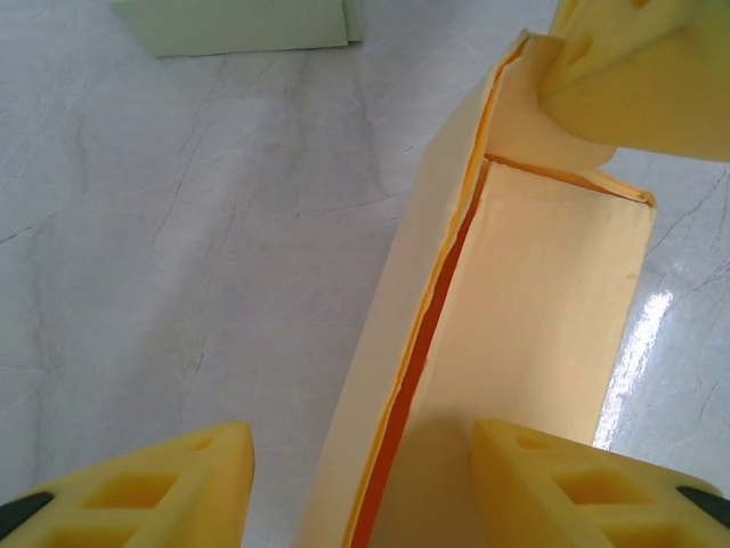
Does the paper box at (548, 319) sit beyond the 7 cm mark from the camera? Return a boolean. true
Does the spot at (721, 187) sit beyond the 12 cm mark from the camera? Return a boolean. true
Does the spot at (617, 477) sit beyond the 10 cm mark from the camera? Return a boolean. false
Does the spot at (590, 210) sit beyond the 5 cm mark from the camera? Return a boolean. true
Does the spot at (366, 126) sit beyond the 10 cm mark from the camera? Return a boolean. true
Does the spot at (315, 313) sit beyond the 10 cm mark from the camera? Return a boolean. true
